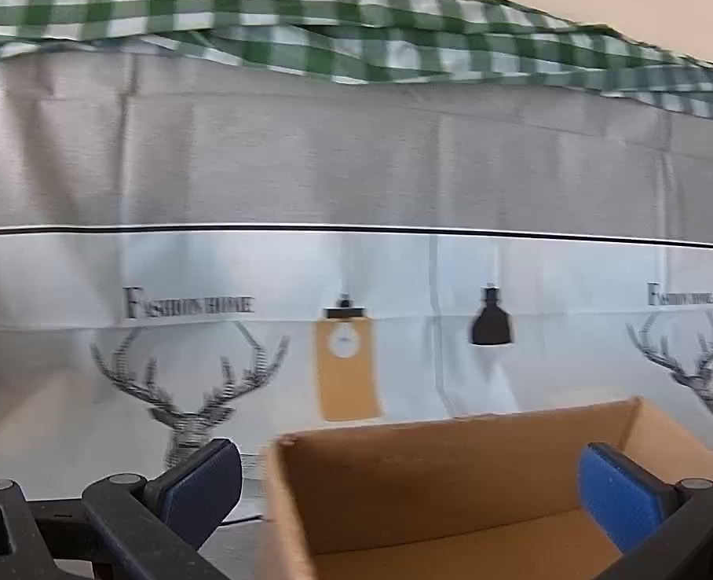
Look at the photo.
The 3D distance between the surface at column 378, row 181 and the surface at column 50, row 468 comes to 0.41 metres.
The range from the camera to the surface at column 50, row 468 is 0.42 metres.
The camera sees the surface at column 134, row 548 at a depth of 0.07 metres.
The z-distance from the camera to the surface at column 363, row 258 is 0.59 metres.
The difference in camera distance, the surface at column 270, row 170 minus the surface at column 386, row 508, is 0.20 metres.
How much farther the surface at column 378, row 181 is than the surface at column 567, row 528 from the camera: 0.19 metres.
